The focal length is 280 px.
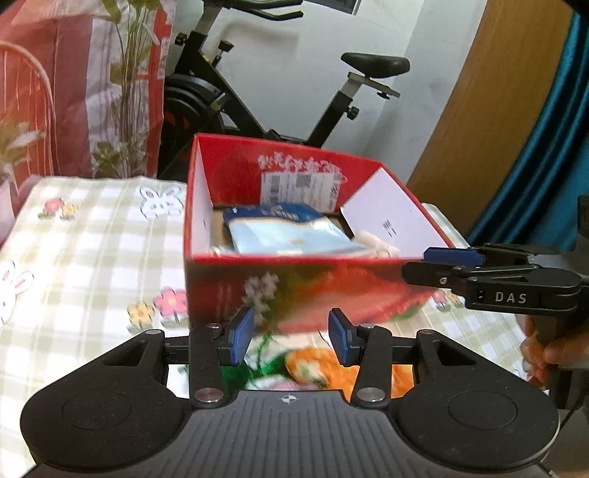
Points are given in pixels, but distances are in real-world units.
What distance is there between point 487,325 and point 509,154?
58.8 centimetres

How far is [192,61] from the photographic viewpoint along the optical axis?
77.5 centimetres

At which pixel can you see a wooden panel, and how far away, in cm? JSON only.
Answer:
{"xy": [489, 110], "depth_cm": 54.5}

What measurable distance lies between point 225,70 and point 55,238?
3.559 feet

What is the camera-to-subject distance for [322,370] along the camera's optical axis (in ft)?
0.766

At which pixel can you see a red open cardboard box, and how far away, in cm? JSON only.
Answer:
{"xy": [295, 268], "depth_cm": 21.7}

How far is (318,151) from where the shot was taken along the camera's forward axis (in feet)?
1.292

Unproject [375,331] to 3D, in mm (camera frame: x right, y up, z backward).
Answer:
(34, -32, -102)

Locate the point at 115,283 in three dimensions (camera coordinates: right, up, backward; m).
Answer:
(-0.212, -0.041, -0.284)

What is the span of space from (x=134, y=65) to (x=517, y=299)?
0.870 meters

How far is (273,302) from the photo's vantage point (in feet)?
0.800

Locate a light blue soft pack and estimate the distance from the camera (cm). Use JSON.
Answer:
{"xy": [284, 229], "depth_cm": 34.5}

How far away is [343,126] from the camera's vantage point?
1.214 m

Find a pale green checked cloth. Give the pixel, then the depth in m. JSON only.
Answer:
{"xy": [85, 242], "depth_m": 0.307}

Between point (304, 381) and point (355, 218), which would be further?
point (355, 218)

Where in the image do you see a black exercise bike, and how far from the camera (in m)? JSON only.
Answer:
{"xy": [228, 95], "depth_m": 0.885}

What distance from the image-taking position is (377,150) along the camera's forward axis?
1155 millimetres

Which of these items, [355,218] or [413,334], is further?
[355,218]

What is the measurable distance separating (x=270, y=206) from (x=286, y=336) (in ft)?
0.587

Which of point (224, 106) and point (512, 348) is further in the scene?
point (224, 106)

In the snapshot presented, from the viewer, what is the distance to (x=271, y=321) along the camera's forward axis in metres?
0.270

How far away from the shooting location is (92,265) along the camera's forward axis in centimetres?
28.7
